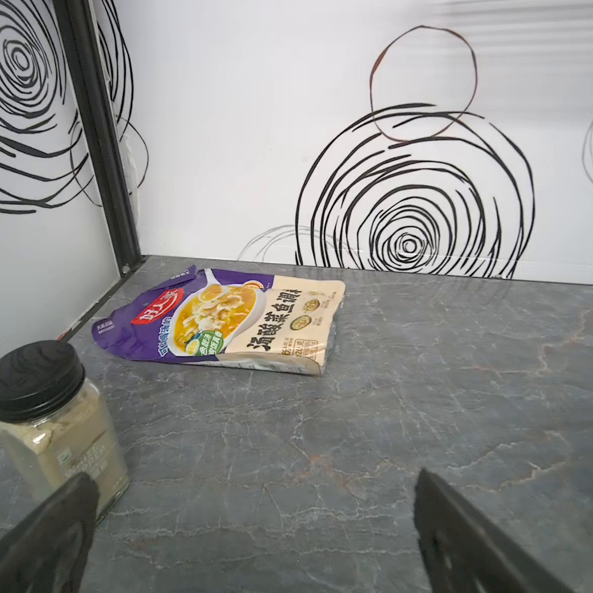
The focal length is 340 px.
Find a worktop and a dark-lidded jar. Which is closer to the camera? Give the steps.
Worktop: at (405, 404), depth ~ 28.3 cm
Dark-lidded jar: at (51, 421), depth ~ 16.9 cm
Depths: 16.9 < 28.3
Answer: dark-lidded jar
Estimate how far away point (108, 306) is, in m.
0.411
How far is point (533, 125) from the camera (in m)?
0.412
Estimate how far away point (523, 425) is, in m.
0.264
